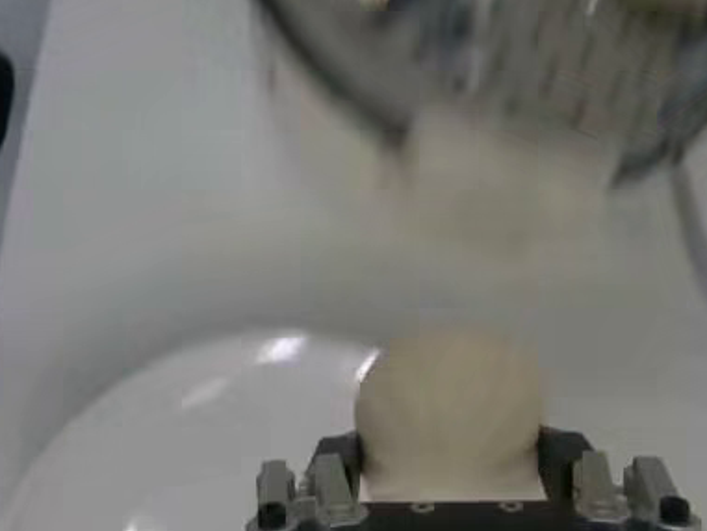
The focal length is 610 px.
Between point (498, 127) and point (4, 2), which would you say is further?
point (4, 2)

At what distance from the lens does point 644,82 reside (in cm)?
31.0

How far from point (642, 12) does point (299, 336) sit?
0.883ft

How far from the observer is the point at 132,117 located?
16.80 inches

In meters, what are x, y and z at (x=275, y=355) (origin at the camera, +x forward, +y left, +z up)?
(0.387, 0.048, -0.057)

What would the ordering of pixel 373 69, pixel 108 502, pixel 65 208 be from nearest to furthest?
pixel 373 69, pixel 108 502, pixel 65 208

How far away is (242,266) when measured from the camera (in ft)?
1.370

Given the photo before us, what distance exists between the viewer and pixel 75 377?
1.296ft

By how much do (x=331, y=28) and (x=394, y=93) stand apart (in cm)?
4.4

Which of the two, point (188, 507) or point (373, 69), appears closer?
point (373, 69)

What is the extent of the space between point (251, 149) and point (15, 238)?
0.156 metres

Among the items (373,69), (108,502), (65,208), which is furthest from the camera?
(65,208)

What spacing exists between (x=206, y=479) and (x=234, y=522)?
3.2 cm

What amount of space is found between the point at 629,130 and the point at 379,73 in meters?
0.138

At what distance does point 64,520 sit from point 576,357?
0.347m

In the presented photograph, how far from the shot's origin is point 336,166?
0.436 m

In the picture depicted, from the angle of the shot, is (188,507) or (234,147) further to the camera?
(234,147)

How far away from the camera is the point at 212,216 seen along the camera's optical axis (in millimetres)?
421

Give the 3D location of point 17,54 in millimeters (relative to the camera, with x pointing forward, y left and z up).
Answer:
(913, 457, 287)

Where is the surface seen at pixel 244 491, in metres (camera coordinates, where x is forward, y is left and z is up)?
(0.388, 0.068, -0.143)

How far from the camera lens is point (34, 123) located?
0.419 meters

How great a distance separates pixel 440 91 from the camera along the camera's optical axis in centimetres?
23.5

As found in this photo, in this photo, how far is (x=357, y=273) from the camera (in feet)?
1.393
